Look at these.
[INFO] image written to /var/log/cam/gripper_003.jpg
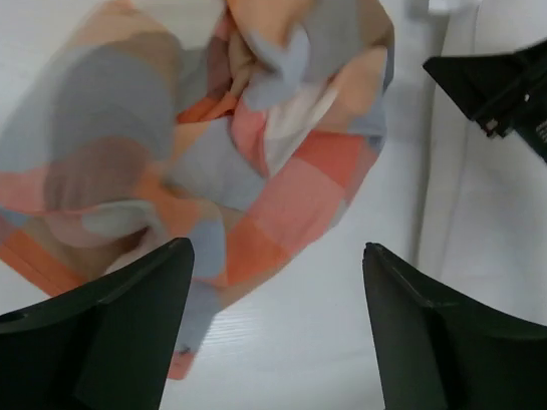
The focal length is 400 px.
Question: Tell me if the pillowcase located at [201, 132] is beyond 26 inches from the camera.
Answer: no

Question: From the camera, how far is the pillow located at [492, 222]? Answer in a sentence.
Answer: It's roughly 20.3 inches from the lens.

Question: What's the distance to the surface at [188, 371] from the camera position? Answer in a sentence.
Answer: It's 17.5 inches away.

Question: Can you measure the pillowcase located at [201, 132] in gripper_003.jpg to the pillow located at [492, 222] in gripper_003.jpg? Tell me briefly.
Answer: Around 15.6 inches, point to point.

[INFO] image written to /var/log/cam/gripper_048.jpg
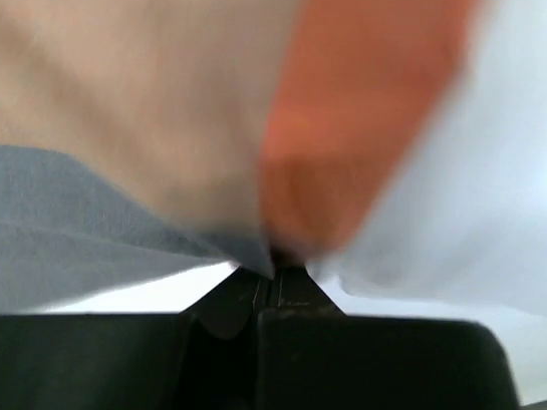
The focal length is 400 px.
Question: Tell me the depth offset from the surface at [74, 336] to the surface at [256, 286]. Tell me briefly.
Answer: Roughly 2.5 inches.

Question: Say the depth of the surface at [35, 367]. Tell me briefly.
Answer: Somewhere near 1.3 inches.

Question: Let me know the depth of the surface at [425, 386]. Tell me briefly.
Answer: Approximately 1.2 inches.

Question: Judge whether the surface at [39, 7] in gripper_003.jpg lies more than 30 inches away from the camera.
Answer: no

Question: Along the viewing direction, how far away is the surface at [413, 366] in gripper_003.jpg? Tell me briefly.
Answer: 3.5 inches from the camera.

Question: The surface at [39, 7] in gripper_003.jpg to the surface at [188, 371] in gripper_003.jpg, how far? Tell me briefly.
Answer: Roughly 15.0 inches in a straight line.

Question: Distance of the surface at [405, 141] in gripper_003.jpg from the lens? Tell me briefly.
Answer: Looks like 24.2 inches.

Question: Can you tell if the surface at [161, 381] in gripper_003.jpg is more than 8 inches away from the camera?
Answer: no

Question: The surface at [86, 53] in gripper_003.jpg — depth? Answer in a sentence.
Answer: The surface at [86, 53] in gripper_003.jpg sits about 13.6 inches away.

